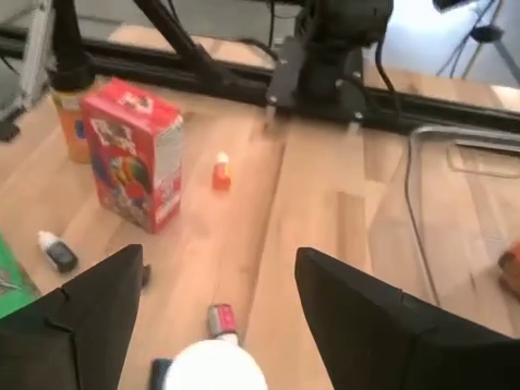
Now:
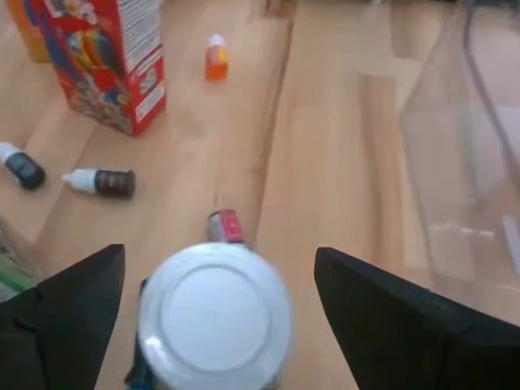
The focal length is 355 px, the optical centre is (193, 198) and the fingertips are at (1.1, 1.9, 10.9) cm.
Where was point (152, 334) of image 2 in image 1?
out of view
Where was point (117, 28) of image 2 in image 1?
[151, 160]
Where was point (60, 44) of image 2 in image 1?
[104, 162]
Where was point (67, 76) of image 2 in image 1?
[103, 182]
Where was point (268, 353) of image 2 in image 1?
out of view
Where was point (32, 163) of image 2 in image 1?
[69, 253]
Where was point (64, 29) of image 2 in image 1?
[109, 154]
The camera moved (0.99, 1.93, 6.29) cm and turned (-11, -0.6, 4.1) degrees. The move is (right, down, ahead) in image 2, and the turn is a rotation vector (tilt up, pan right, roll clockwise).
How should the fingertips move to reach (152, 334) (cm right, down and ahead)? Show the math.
Same point in image 1: out of view, so can't triangulate
Estimated depth ≈ 9.8 cm
Right of the camera = (x − centre x) × depth / focal length = (152 − 193) × 9.8 / 355 = -1.1 cm
Down from the camera = (y − centre y) × depth / focal length = (334 − 198) × 9.8 / 355 = 3.8 cm
From the fingertips = (right, down, depth) − fingertips = (-1.1, 3.8, 9.8) − (1.1, 1.9, 10.9) = (-2.2, 1.9, -1.1) cm
Would closing now pinch that exact spot? maybe
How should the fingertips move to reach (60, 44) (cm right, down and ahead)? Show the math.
Same point in image 1: (104, 162)
Lens distortion: small
Corrected for the turn = (104, 162) rotated by (11, 0.6, -4.1) degrees = (100, 98)
Parallax in y = 98 − 44 = 54 px
Pixels from centre = 98 − 198 = -100 px
Depth = (focal length × move down − pixels from centre × move ahead) / parallax = (355 × 1.93 − (-100) × 6.29) / 54 = (685.15 − (-629)) / 54 = 1314.15 / 54 = 24.3 cm
Right of the camera = (x − centre x) × depth / focal length = (60 − 193) × 24.3 / 355 = -9.1 cm
Down from the camera = (y − centre y) × depth / focal length = (44 − 198) × 24.3 / 355 = -10.5 cm
From the fingertips = (right, down, depth) − fingertips = (-9.1, -10.5, 24.3) − (1.1, 1.9, 10.9) = (-10.2, -12.4, 13.4) cm
Would closing now pinch that exact spot? no
